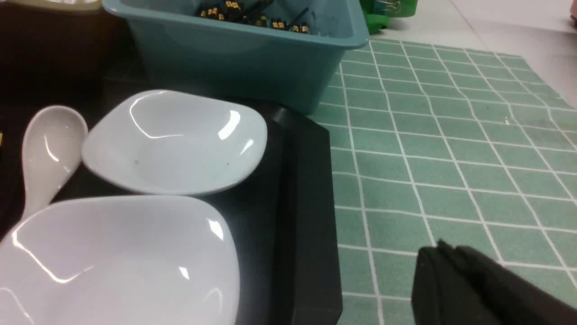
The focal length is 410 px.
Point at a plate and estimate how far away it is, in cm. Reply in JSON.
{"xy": [177, 143], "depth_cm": 35.3}
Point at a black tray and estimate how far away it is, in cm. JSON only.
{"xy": [277, 211], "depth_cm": 31.6}
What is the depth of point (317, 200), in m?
0.291
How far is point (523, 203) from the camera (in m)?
0.370
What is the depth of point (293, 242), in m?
0.265
